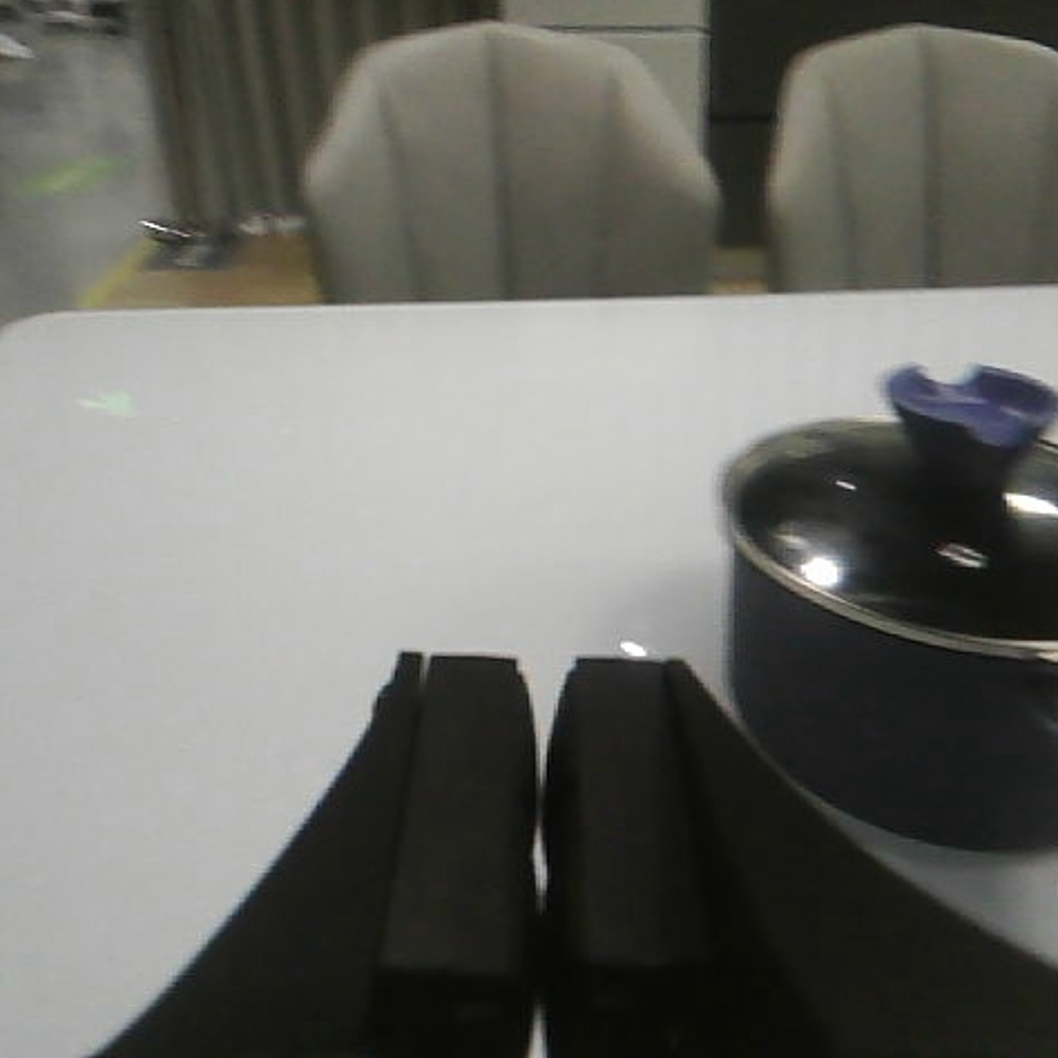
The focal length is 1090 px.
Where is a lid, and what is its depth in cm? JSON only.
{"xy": [938, 527], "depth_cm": 37.3}
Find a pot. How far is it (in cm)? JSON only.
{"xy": [996, 655], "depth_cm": 32.6}
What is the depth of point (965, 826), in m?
0.36
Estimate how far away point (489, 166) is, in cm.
130.9
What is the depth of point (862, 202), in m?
1.31
